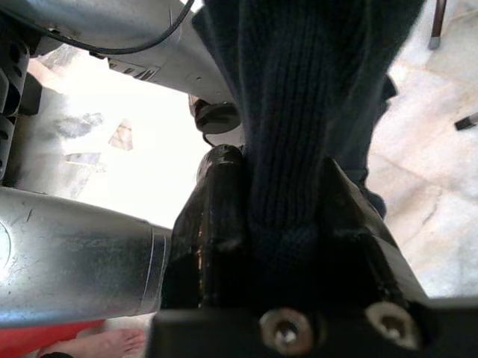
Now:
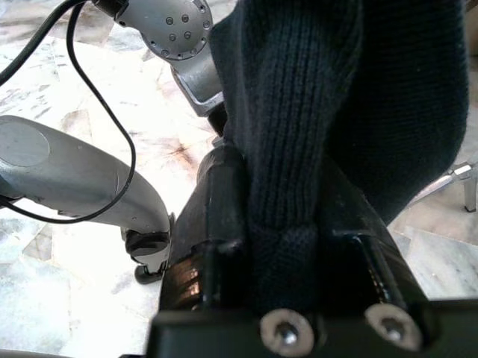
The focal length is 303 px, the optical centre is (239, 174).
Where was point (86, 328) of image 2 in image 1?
[170, 209]
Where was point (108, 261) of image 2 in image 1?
[183, 149]
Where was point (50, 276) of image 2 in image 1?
[134, 164]
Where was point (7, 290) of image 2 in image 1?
[102, 175]
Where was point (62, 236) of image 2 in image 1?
[139, 127]
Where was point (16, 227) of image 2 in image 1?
[99, 120]
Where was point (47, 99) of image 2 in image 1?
out of view
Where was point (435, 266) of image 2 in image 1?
out of view
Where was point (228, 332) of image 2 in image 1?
on the gripper
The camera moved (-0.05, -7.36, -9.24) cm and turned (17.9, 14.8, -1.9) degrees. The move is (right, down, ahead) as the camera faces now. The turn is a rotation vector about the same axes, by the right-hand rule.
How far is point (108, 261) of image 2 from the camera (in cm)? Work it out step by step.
In image 1: (183, 149)
Lens distortion: small
Corrected for the turn = (183, 149) rotated by (-17.9, -14.8, 1.9) degrees = (92, 244)
Parallax in y = 244 − 261 = -17 px
Pixels from centre = 244 − 174 = 70 px
Depth = (focal length × move down − pixels from centre × move ahead) / parallax = (303 × (-7.36) − 70 × (-9.24)) / (-17) = (-2230.08 − (-646.8)) / (-17) = -1583.28 / (-17) = 93.1 cm
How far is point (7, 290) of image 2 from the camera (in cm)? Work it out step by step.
In image 1: (102, 175)
Lens distortion: small
Corrected for the turn = (102, 175) rotated by (-17.9, -14.8, 1.9) degrees = (-21, 275)
Parallax in x = -21 − 7 = -28 px
Pixels from centre = -21 − 239 = -260 px
Depth = (focal length × move right − pixels from centre × move ahead) / parallax = (303 × (-0.05) − (-260) × (-9.24)) / (-28) = (-15.15 − 2402.4) / (-28) = -2417.55 / (-28) = 86.3 cm
